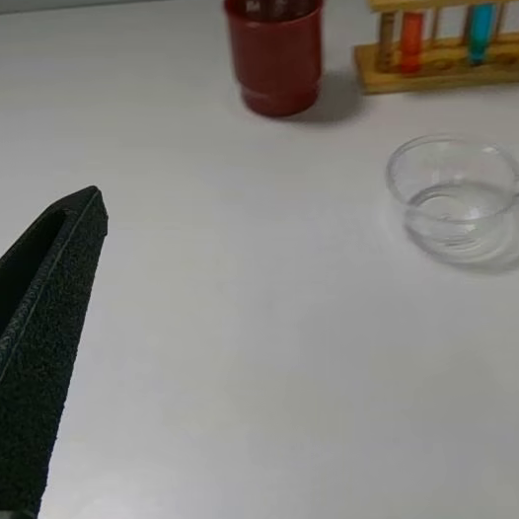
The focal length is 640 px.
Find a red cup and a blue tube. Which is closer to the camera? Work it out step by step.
Red cup: at (260, 38), depth ≈ 48.8 cm
Blue tube: at (480, 31), depth ≈ 54.3 cm
Comparison: 48.8 < 54.3
Closer: red cup
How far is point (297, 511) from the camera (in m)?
0.315
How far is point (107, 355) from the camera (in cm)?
38.5
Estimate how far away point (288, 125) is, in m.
0.534
